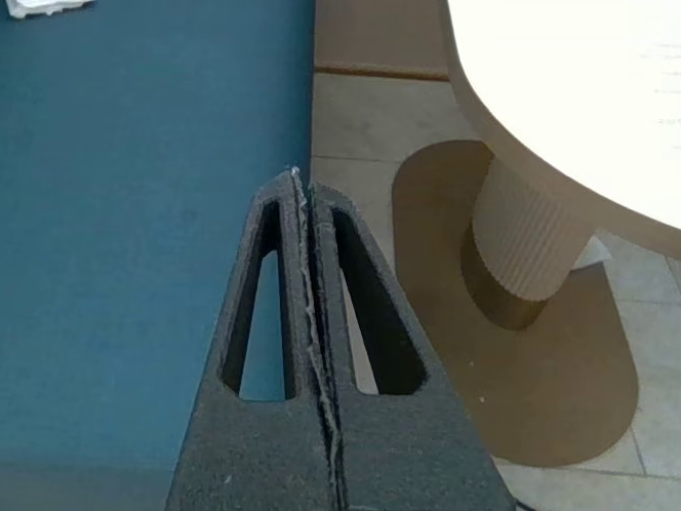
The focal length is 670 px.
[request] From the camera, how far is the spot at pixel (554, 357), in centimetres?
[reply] I'd estimate 118.4 cm.
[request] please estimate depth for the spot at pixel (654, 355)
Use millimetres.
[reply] About 1254 mm.
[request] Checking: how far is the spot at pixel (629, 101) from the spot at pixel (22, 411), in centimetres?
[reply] Looks like 52.4 cm.
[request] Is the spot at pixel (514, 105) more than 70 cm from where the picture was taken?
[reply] no
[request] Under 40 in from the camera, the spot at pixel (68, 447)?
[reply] yes
